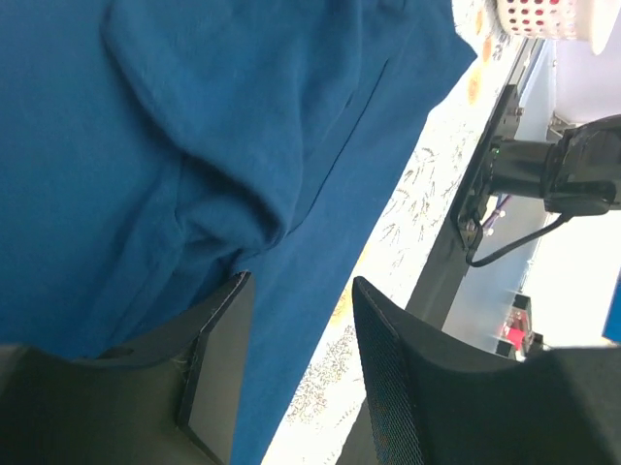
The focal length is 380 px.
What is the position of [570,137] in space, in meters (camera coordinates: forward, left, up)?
(0.383, -0.272, 0.101)

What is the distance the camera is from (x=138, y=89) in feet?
0.39

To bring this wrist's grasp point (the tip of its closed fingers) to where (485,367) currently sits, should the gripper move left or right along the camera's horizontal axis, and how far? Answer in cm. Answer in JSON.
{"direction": "right", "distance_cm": 2.8}

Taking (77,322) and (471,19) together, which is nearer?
(77,322)

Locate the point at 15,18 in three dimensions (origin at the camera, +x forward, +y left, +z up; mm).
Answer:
(100, 76, 57)

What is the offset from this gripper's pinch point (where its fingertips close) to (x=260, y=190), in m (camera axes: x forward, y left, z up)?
(-0.018, 0.013, 0.034)

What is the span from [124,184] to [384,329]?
0.10 metres

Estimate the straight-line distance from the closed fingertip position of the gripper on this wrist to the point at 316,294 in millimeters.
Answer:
87

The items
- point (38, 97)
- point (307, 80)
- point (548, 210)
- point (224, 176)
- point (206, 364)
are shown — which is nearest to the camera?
point (206, 364)

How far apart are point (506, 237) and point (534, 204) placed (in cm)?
17.6

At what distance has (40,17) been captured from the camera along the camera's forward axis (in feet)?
0.34

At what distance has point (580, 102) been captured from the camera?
0.63 m

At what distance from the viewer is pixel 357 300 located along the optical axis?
0.414 ft

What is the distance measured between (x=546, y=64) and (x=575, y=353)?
0.68 meters

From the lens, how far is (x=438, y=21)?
0.26 m

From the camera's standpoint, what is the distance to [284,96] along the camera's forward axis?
15.2 cm

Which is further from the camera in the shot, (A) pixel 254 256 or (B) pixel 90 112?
(A) pixel 254 256

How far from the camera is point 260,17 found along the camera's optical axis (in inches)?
6.23

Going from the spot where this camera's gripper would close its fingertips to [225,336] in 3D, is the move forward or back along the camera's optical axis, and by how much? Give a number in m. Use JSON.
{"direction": "back", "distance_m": 0.049}

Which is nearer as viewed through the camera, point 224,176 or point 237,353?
point 237,353

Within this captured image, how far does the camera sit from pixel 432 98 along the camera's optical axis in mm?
276

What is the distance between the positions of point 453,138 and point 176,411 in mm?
358

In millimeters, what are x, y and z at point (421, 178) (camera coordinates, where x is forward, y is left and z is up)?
(325, -102, 49)

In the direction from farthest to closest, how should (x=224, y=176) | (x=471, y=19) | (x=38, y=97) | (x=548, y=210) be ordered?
(x=548, y=210) > (x=471, y=19) > (x=224, y=176) > (x=38, y=97)

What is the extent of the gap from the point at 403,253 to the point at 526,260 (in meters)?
0.60

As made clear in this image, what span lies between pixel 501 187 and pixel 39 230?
1.448ft

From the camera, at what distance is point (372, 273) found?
0.29m
